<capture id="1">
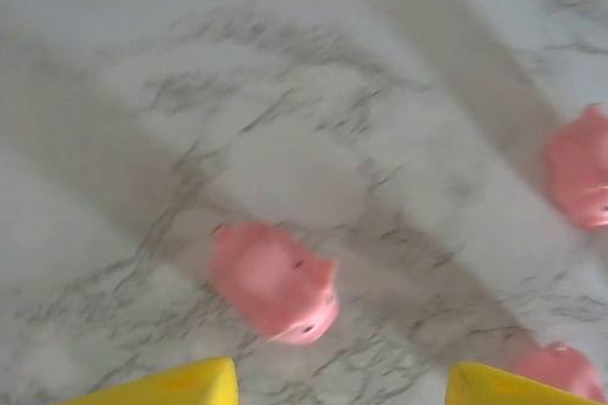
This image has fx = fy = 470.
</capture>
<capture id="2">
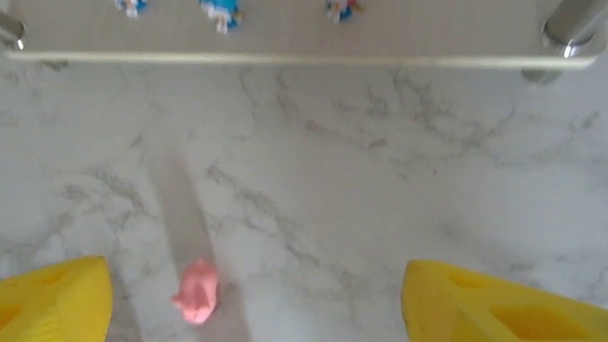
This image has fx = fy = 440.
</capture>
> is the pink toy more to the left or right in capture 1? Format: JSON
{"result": "right"}
